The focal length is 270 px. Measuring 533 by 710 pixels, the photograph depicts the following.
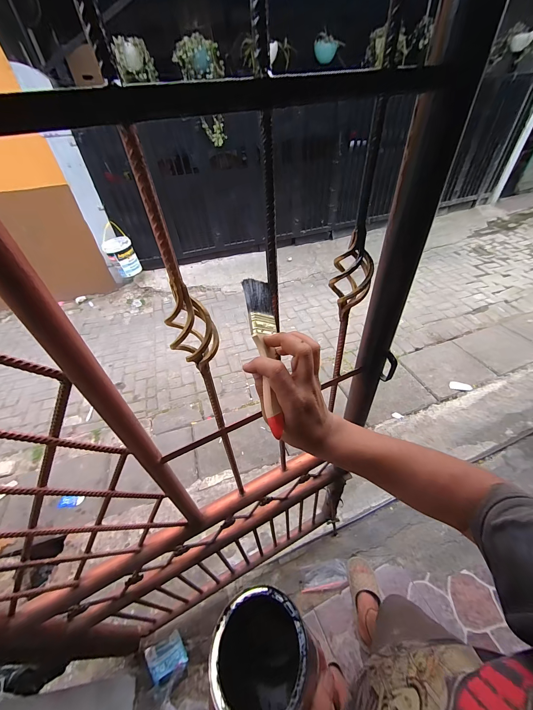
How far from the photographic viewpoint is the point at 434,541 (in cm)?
115.4

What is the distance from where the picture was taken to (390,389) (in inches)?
81.79

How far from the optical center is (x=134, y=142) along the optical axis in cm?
20.1

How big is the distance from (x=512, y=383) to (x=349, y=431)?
2.294 m

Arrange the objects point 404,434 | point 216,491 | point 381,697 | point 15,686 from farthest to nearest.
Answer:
point 404,434 → point 216,491 → point 15,686 → point 381,697

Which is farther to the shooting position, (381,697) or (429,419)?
(429,419)

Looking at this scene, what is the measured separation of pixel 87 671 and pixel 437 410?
7.167ft

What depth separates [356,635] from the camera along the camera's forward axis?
1.008m

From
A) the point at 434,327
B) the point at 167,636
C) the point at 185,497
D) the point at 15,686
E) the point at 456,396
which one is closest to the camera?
the point at 185,497

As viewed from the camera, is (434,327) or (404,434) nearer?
(404,434)

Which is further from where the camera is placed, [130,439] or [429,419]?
[429,419]

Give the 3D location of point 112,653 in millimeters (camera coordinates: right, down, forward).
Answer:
(-518, 1005, 903)

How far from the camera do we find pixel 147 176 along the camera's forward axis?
0.713 feet

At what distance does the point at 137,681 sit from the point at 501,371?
281.4 centimetres

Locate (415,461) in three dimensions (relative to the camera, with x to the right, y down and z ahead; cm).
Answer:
(17.3, 12.3, 31.1)

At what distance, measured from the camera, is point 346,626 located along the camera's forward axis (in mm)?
1027

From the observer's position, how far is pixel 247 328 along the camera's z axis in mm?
2713

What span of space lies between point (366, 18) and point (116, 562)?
178.8cm

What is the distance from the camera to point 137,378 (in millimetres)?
2317

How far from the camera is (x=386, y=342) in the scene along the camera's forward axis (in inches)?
19.98

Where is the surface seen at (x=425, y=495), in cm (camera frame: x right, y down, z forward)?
(18.6, 16.6, 31.5)

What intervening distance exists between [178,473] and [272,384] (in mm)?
1688

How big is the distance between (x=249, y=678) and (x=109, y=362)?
2562 millimetres
